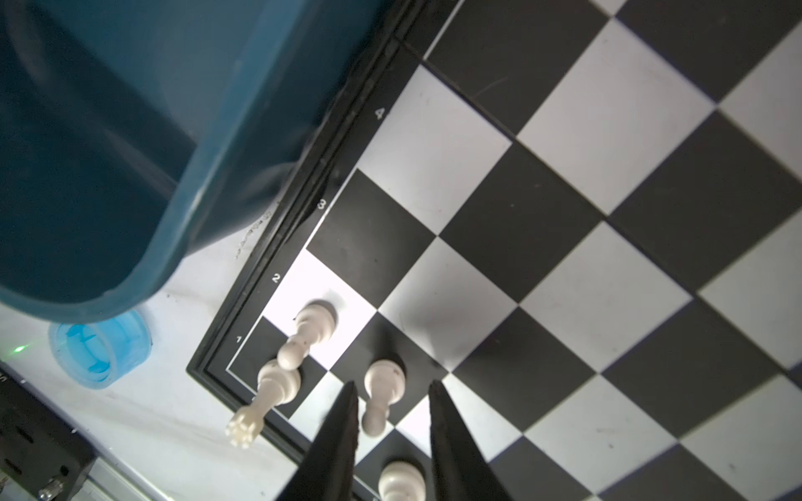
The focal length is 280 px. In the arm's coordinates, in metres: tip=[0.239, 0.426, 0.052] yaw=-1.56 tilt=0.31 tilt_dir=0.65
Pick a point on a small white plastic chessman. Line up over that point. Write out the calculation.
Small white plastic chessman: pixel (385, 381)
Going straight down, the gripper lands at: (391, 381)
Error right in the image ≈ -0.002 m
Error up in the image ≈ -0.002 m
Image right, in the arm's axes = (cos(yaw), sin(yaw)) = (cos(-1.56), sin(-1.56)) = (0.011, -1.000)
Image up, in the arm's axes = (-sin(yaw), cos(yaw)) = (1.000, 0.011)
Move = error right * image right + error up * image up = -0.002 * (0.011, -1.000) + (-0.002) * (1.000, 0.011) = (-0.002, 0.002) m
New position = tip + move = (0.239, 0.426) + (-0.002, 0.002) = (0.237, 0.428) m
Length of the move = sqrt((-0.002)^2 + 0.002^2) = 0.003 m
Lined up already (within 0.02 m)? 0.003 < 0.02, so yes
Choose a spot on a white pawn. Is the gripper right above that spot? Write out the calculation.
White pawn: pixel (315, 324)
Going straight down, the gripper lands at: (391, 381)
Error right in the image ≈ -0.029 m
Error up in the image ≈ 0.016 m
Image right, in the arm's axes = (cos(yaw), sin(yaw)) = (cos(-1.56), sin(-1.56)) = (0.011, -1.000)
Image up, in the arm's axes = (-sin(yaw), cos(yaw)) = (1.000, 0.011)
Move = error right * image right + error up * image up = -0.029 * (0.011, -1.000) + 0.016 * (1.000, 0.011) = (0.016, 0.029) m
New position = tip + move = (0.239, 0.426) + (0.016, 0.029) = (0.255, 0.455) m
Length of the move = sqrt(0.016^2 + 0.029^2) = 0.033 m
Lined up (within 0.02 m)? 0.033 >= 0.02, so no
